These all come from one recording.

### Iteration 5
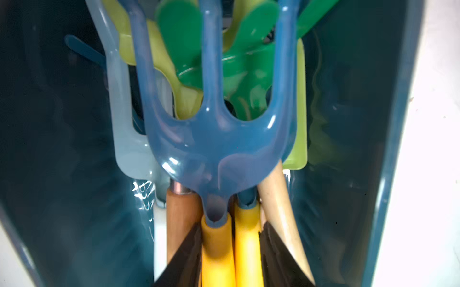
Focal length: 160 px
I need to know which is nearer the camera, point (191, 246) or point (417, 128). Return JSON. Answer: {"estimate": "point (191, 246)"}
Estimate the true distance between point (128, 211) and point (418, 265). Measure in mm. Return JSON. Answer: {"estimate_mm": 293}
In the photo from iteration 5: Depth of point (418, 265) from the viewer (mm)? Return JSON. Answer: {"estimate_mm": 164}
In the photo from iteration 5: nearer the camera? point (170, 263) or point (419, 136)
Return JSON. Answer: {"estimate": "point (170, 263)"}

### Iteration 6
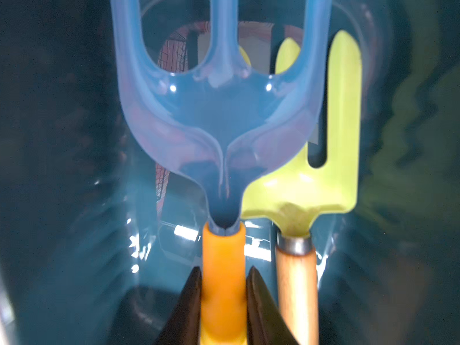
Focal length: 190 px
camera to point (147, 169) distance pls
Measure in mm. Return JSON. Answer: {"estimate_mm": 125}
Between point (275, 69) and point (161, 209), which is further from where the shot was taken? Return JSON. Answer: {"estimate": "point (161, 209)"}
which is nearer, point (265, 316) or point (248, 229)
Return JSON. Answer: {"estimate": "point (265, 316)"}
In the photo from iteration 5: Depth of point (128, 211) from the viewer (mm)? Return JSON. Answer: {"estimate_mm": 147}
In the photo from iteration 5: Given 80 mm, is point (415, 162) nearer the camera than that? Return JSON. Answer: {"estimate": false}
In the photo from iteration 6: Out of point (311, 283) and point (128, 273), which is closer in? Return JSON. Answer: {"estimate": "point (311, 283)"}
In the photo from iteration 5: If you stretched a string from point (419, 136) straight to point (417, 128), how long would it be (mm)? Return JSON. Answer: {"estimate_mm": 7}
